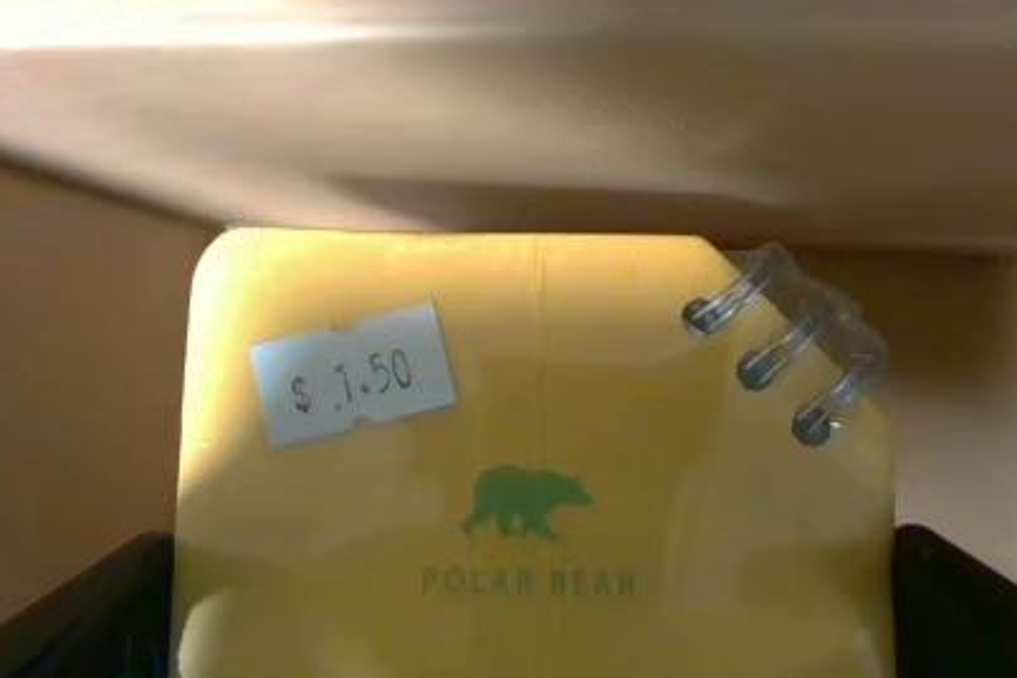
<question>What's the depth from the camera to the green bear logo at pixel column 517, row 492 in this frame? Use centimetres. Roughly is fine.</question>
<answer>Roughly 8 centimetres from the viewpoint.</answer>
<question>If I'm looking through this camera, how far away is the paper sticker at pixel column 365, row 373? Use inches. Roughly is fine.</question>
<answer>That's 3 inches.</answer>
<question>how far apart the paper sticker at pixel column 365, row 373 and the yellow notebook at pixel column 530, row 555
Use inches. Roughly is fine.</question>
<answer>Close to 1 inch.</answer>
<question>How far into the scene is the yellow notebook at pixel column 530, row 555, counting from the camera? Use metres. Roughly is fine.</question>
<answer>It's 0.08 metres away.</answer>
